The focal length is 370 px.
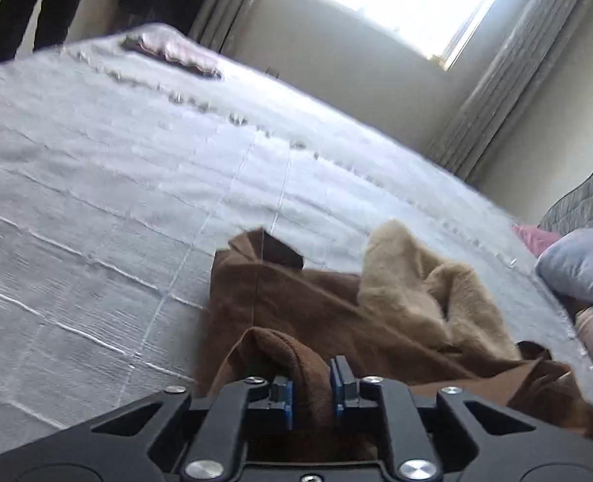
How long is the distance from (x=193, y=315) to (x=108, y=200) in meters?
0.163

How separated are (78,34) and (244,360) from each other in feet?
6.974

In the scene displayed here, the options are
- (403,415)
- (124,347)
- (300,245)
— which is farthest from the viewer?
(300,245)

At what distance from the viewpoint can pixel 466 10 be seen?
2002 millimetres

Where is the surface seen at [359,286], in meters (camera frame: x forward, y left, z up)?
(0.381, -0.066, -0.047)

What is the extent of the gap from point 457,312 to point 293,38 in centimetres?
221.9

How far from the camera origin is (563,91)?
1.851 meters

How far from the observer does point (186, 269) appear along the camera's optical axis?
0.317 m

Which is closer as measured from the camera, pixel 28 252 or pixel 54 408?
pixel 54 408

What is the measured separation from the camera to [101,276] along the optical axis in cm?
26.2

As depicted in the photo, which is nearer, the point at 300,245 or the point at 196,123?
the point at 300,245

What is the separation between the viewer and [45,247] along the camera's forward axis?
25.3cm

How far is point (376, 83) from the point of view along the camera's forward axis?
7.399 feet

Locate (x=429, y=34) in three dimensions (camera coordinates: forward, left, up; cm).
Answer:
(214.5, -90.2, 146.5)

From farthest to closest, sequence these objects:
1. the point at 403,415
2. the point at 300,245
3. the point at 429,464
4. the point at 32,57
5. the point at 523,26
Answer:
the point at 523,26
the point at 32,57
the point at 300,245
the point at 403,415
the point at 429,464

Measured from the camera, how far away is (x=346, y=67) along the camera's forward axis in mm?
2216

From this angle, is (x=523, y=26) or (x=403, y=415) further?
(x=523, y=26)

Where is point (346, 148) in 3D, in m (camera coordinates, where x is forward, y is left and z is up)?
(0.954, -0.132, 0.248)

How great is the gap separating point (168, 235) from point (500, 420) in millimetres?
325

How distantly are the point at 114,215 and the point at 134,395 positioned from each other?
19.1cm

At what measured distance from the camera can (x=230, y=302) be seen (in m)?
0.254

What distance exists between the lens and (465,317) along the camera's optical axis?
16.60 inches

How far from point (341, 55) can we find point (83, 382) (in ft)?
7.929
